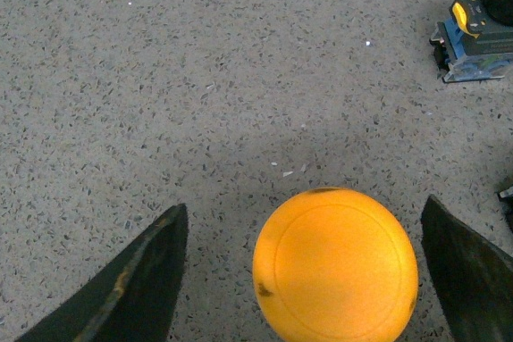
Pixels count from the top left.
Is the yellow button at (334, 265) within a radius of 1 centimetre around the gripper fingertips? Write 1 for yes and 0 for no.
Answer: 0
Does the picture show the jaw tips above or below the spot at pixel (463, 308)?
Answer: above
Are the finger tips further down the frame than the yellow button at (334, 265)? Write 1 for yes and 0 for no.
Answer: 0
